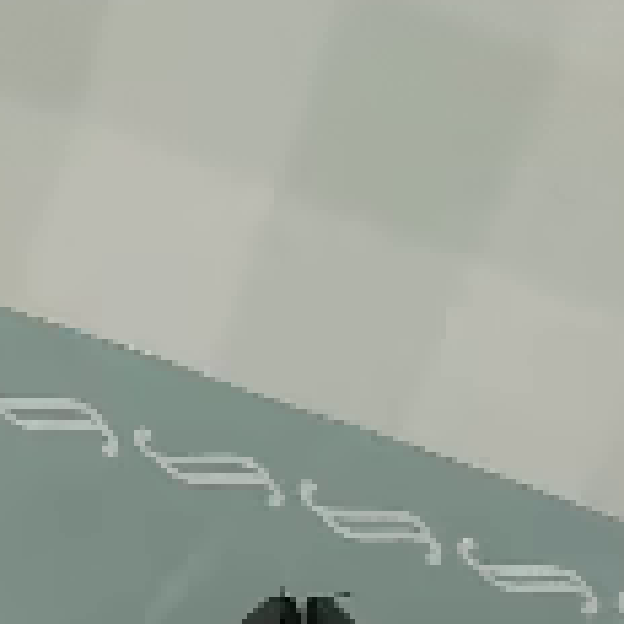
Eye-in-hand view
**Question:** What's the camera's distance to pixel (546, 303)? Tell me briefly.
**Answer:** Roughly 25.0 centimeters from the viewpoint.

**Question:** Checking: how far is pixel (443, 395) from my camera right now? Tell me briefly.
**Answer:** Looks like 25.6 centimeters.

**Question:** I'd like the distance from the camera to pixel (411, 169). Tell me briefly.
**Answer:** 24.6 centimeters or so.

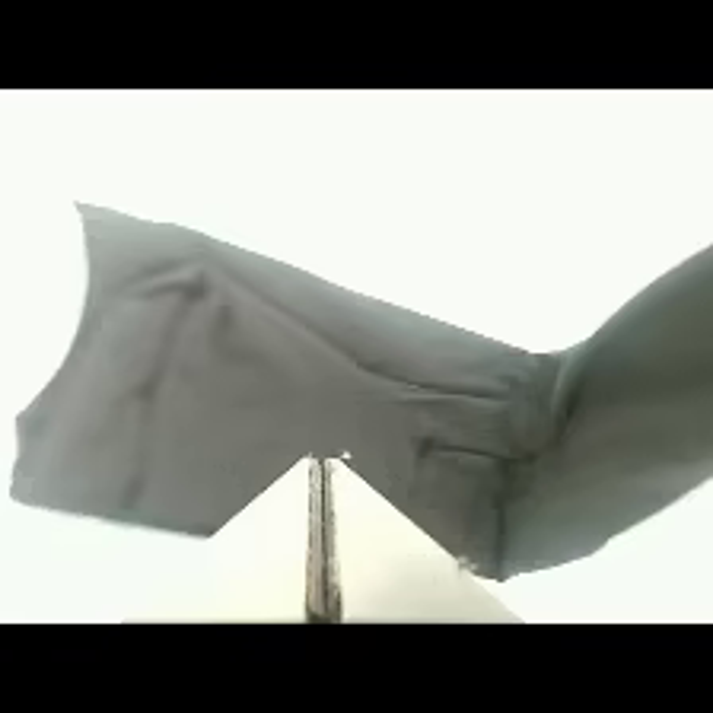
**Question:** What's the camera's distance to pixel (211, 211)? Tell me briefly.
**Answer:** Roughly 45.9 centimeters from the viewpoint.

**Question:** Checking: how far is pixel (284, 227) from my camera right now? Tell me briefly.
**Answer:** Looks like 48.2 centimeters.

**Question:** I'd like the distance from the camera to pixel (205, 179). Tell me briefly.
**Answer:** 45.9 centimeters or so.

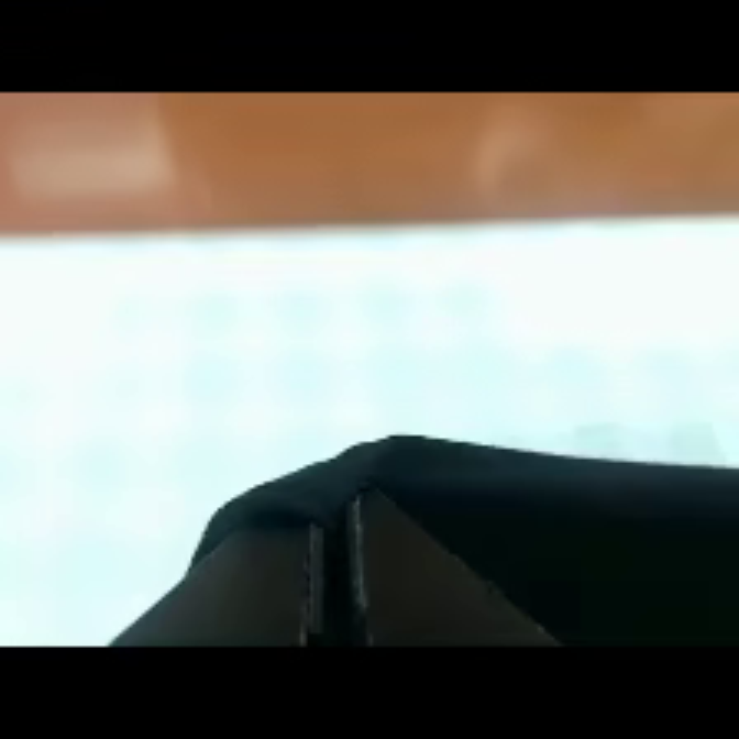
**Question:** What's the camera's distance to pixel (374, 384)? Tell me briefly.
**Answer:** Roughly 64.5 centimeters from the viewpoint.

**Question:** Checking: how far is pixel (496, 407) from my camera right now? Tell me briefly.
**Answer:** Looks like 63.8 centimeters.

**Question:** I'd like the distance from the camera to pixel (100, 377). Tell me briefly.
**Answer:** 63.4 centimeters or so.

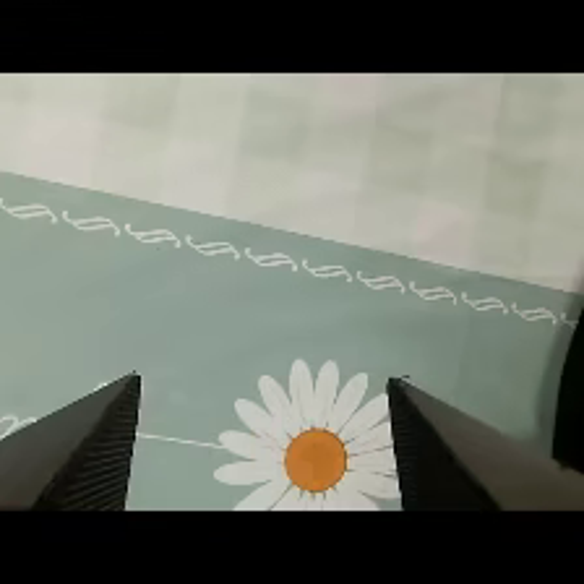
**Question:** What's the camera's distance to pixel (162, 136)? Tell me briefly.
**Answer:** Roughly 35.4 centimeters from the viewpoint.

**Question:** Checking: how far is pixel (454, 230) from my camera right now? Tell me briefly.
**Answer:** Looks like 38.5 centimeters.

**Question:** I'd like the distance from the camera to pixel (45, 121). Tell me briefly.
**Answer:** 34.4 centimeters or so.

